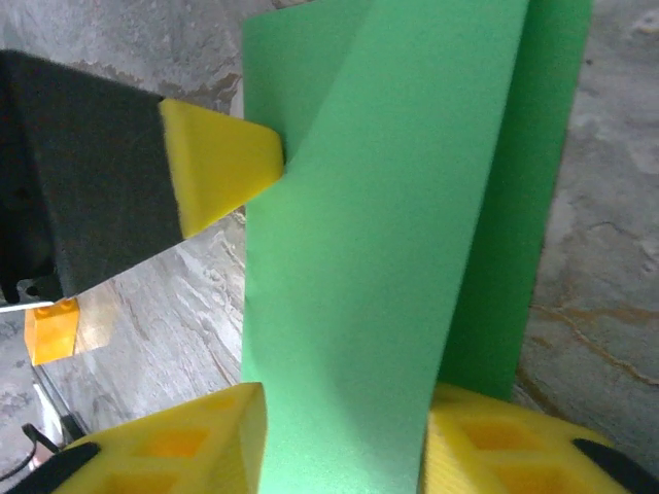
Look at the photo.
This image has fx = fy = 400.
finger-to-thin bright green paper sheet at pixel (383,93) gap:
7.4 centimeters
